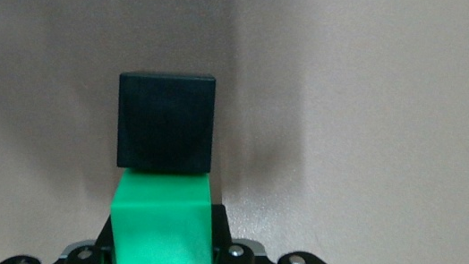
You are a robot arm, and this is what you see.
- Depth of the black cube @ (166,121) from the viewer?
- 13.3 cm
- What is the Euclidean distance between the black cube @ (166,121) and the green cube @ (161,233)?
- 4.0 cm
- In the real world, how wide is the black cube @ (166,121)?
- 3.6 cm
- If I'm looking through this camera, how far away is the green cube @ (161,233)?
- 11.9 cm
